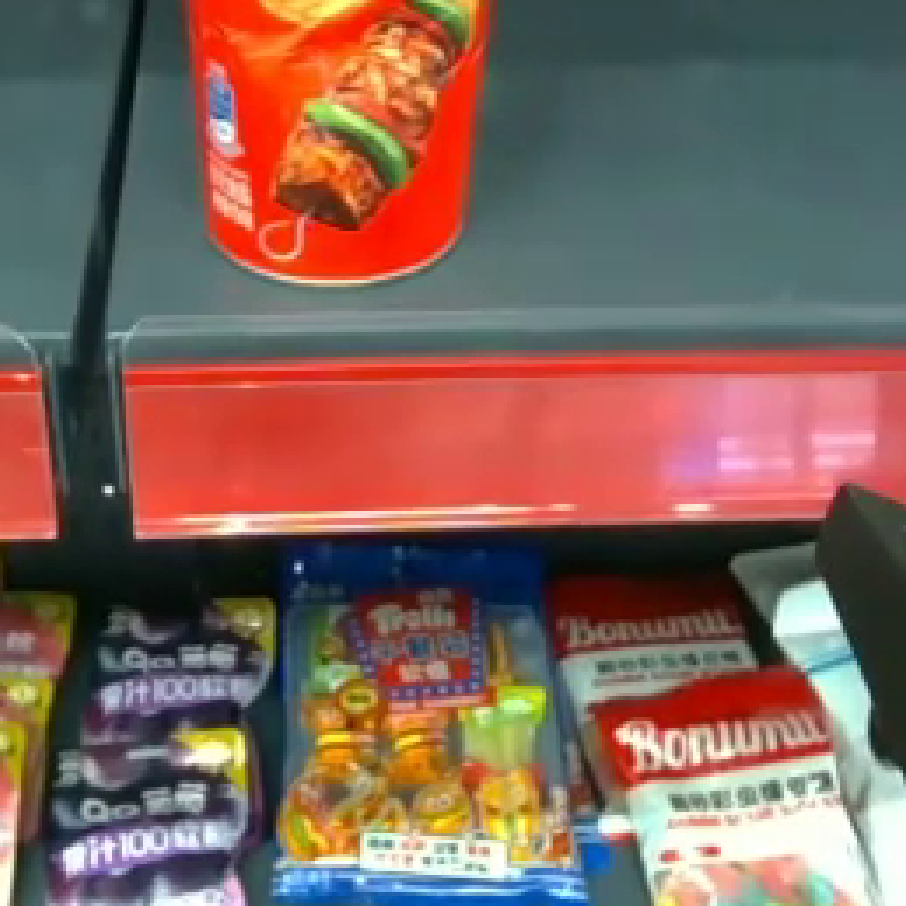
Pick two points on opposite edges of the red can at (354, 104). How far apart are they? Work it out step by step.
True span ≈ 5.3 cm
Edge pixels: (201, 104), (473, 104)
Span in the image = 473 - 201 = 272 px
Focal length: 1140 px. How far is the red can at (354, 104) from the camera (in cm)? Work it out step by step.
Distance = focal length * true span / span in the image = 1140 * 5.3 / 272 = 22.2 cm
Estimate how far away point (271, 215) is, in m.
0.231
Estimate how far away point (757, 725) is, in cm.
57.2
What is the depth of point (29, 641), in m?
0.626
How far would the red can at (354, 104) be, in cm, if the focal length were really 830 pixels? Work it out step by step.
Distance = focal length * true span / span in the image = 830 * 5.3 / 272 = 16.2 cm
